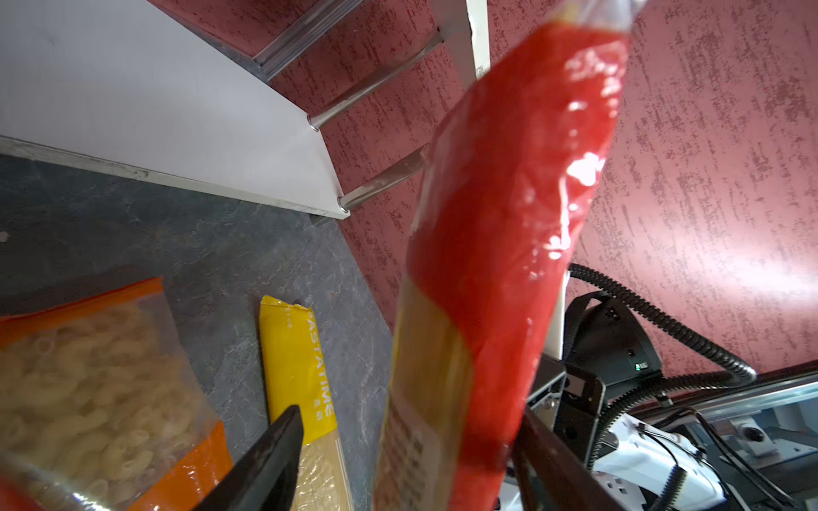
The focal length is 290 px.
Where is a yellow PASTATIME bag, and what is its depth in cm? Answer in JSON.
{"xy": [296, 382], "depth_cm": 33.4}
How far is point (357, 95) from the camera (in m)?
0.51
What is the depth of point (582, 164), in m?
0.06
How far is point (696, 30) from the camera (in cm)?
48.4
